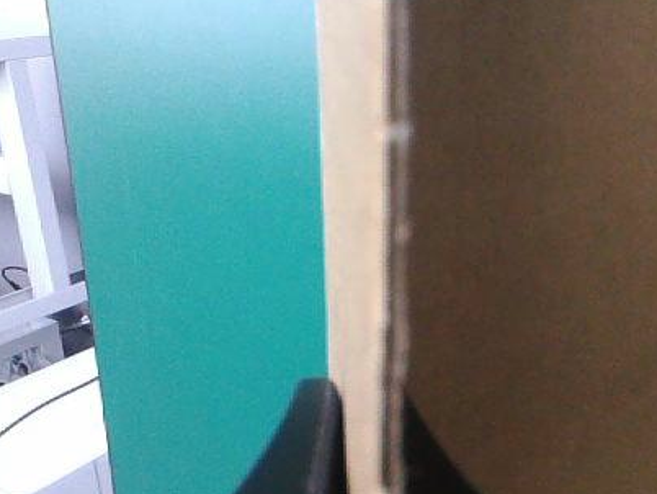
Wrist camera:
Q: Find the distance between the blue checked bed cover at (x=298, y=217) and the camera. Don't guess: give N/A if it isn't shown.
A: N/A
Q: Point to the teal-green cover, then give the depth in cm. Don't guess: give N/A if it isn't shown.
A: (x=188, y=200), 40.1 cm
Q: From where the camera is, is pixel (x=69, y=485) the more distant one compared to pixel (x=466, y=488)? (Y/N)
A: Y
